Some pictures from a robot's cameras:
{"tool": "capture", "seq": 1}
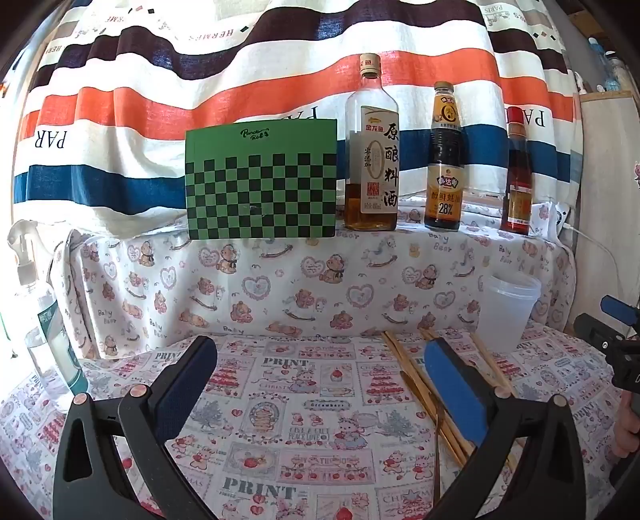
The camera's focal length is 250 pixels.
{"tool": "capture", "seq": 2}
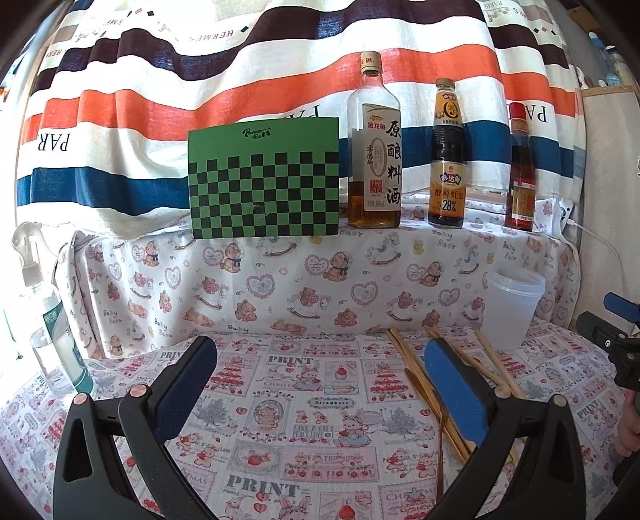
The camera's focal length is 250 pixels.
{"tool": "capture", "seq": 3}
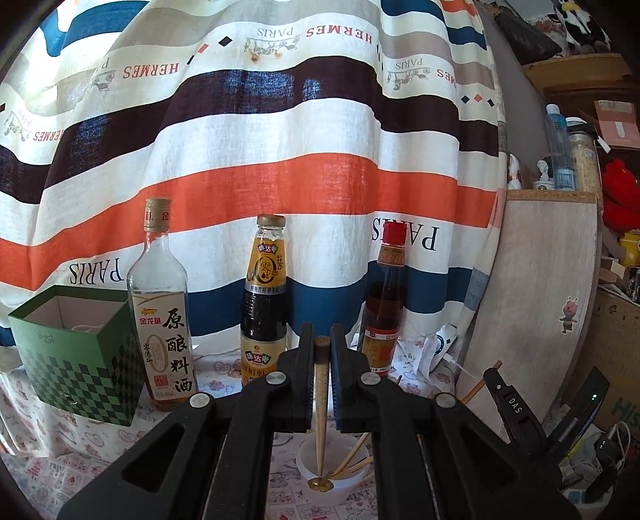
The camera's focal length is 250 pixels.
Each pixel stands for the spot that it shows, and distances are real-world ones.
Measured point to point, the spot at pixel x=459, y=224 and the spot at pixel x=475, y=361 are 0.244 m apart.
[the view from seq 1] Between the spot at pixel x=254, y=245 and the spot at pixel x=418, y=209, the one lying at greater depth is the spot at pixel x=418, y=209.
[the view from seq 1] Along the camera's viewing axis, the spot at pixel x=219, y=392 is 0.220 m out.
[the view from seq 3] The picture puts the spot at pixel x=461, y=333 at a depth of 0.372 m.
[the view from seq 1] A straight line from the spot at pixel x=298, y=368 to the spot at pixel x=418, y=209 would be 0.325 m long.
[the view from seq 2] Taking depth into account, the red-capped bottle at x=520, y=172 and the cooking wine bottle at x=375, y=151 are 0.307 m apart.
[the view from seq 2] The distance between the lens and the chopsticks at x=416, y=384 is 0.229 m.
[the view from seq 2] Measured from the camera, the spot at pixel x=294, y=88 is 0.318 m away.
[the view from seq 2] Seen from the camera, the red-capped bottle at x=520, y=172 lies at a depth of 0.314 m.
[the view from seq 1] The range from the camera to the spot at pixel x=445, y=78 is 0.276 m.
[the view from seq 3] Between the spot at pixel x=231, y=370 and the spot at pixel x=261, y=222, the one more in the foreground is the spot at pixel x=261, y=222.
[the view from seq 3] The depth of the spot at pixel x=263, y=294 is 0.275 m.
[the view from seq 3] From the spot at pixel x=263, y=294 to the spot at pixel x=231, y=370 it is 0.171 m.
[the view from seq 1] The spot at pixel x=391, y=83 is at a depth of 0.286 m.
